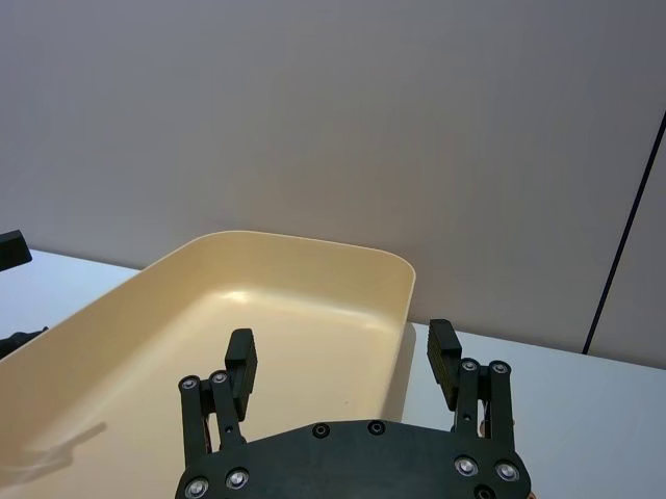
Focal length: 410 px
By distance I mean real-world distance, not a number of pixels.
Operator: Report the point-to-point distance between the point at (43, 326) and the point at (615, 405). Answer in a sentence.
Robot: From the point at (43, 326) to the point at (615, 405) it is 566 mm.
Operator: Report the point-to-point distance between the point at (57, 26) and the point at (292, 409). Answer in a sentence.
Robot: From the point at (57, 26) to the point at (292, 409) it is 449 mm.
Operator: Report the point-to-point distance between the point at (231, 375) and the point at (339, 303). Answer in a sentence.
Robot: From the point at (231, 375) to the point at (339, 303) it is 299 mm.
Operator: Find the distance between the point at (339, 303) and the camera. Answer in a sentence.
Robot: The camera is separated from the point at (339, 303) by 452 mm.
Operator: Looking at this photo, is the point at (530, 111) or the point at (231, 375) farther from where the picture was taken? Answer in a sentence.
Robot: In terms of distance to the camera, between the point at (530, 111) and the point at (231, 375) the larger belongs to the point at (530, 111).
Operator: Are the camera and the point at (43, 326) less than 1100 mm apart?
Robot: Yes
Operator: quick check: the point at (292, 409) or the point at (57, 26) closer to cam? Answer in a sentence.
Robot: Between the point at (292, 409) and the point at (57, 26), the lens is nearest to the point at (292, 409).
